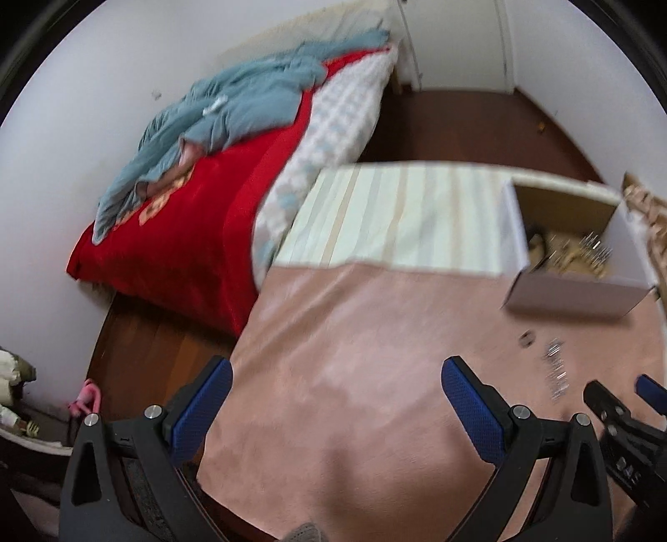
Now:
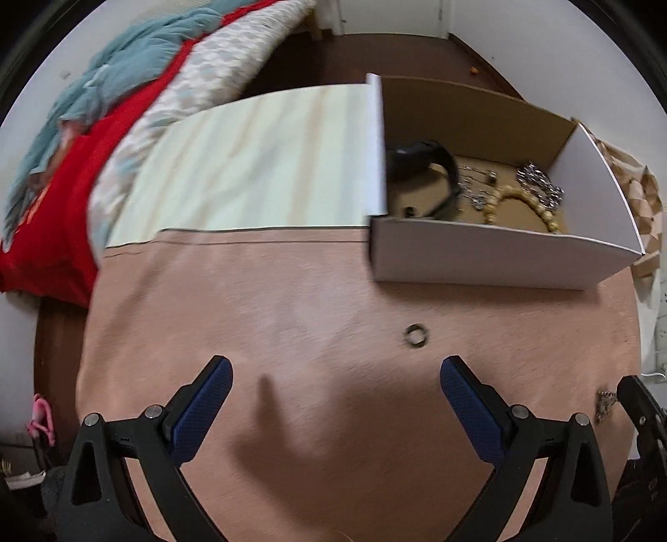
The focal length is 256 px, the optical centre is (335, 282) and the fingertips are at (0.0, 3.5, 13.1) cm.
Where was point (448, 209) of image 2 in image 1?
[544, 266]
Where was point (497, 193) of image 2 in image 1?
[570, 255]
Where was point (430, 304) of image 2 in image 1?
[533, 324]
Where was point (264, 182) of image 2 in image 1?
[429, 240]
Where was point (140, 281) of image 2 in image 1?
[330, 294]
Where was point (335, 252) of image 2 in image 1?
[482, 290]
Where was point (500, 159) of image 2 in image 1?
[572, 230]
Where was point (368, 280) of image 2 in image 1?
[500, 307]
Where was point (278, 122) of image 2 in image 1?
[428, 193]
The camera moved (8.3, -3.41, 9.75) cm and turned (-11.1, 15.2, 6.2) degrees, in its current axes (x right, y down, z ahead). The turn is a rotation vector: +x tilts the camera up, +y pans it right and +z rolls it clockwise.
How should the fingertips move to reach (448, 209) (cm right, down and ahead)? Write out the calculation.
Match in image 1: (544, 266)
Lens distortion: too large to triangulate
Depth ~ 15.5 cm
Right of the camera ~ 7.6 cm
Down from the camera ~ -4.9 cm
Offset = (right, down, depth) - fingertips = (7.6, -4.9, 15.5) - (0.0, 3.5, 13.1) = (7.6, -8.4, 2.4) cm
Would the fingertips close on that exact spot? no
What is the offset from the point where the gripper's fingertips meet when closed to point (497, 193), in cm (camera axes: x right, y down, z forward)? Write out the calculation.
Match in image 1: (570, 255)
Lens distortion: too large to triangulate
Depth ~ 15.8 cm
Right of the camera ~ 12.4 cm
Down from the camera ~ -6.8 cm
Offset = (right, down, depth) - fingertips = (12.4, -6.8, 15.8) - (0.0, 3.5, 13.1) = (12.4, -10.3, 2.7) cm
Would the fingertips close on that exact spot? no
